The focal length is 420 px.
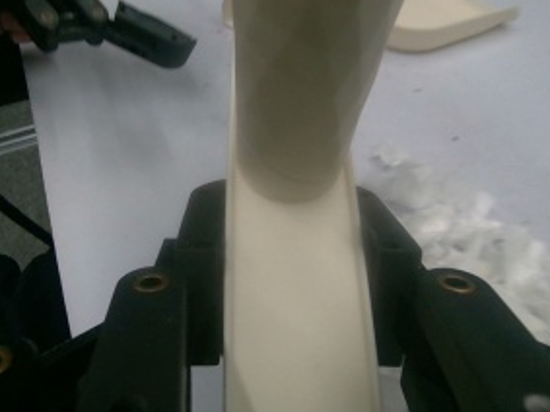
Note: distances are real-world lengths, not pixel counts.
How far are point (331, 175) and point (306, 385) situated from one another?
0.142 ft

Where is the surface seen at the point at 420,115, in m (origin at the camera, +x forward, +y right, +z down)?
(0.258, 0.087, -0.054)

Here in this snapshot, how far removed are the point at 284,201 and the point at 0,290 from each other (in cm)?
24.0

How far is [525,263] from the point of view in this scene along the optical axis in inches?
7.85

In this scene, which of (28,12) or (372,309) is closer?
(372,309)

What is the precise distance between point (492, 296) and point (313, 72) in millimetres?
47

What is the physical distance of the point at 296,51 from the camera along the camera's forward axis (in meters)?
0.066

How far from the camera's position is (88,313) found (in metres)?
0.180

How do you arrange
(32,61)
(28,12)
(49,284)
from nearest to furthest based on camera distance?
(28,12), (49,284), (32,61)

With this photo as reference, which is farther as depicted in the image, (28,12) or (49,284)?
(49,284)

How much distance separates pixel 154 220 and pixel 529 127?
22.0 centimetres

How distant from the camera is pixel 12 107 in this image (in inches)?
49.84

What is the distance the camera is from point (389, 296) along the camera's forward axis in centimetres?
8.2

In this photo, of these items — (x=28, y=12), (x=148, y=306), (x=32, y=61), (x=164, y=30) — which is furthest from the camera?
(x=32, y=61)

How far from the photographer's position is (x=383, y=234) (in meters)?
0.087

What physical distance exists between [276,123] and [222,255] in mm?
28

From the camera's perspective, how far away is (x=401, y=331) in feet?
0.264

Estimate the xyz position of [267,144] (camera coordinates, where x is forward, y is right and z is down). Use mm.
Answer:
(85, -2, -12)

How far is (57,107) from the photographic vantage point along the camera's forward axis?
10.21 inches

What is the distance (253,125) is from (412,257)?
0.040m

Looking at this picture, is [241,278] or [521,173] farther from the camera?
[521,173]

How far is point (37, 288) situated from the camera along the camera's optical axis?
9.90 inches

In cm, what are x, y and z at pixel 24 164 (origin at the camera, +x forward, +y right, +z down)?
(112.4, -69.6, -11.6)
